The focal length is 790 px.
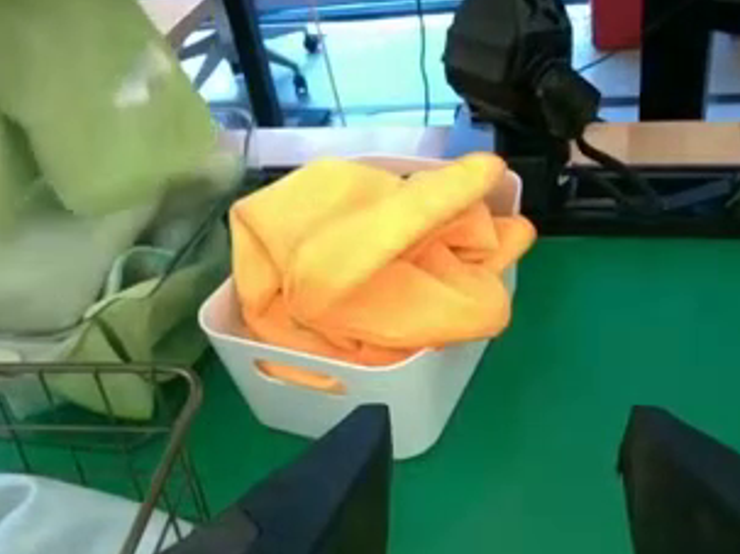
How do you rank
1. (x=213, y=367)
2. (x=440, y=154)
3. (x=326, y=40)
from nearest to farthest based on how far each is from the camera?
1. (x=213, y=367)
2. (x=440, y=154)
3. (x=326, y=40)

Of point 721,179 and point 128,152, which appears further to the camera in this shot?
point 721,179

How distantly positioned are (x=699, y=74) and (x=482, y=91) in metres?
0.435

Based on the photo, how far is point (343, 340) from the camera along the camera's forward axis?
40.7 centimetres

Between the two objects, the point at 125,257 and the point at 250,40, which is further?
the point at 250,40

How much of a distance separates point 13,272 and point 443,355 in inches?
9.46

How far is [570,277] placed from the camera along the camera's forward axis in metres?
0.546

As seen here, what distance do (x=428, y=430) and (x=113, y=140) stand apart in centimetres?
23.4

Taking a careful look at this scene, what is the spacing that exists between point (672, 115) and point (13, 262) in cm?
72.9

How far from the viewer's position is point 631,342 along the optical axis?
1.589ft

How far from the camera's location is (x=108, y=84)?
43.1 cm

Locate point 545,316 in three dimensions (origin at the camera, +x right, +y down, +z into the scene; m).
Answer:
(0.117, 0.026, 0.518)

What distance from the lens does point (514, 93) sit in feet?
1.707

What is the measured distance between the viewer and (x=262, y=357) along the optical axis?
0.427 metres

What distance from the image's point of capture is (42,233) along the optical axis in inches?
17.85

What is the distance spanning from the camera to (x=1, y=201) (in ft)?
1.450

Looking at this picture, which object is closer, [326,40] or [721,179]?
[721,179]

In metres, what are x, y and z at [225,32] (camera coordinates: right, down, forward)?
(-0.403, -0.687, 2.277)

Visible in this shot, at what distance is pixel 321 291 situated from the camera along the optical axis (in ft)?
1.252

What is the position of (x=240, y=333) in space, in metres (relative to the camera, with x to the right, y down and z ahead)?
(-0.073, 0.032, 0.451)

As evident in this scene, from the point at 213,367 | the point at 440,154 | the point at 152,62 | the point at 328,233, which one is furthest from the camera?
the point at 440,154

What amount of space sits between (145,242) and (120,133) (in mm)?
74

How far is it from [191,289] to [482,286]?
0.180 m
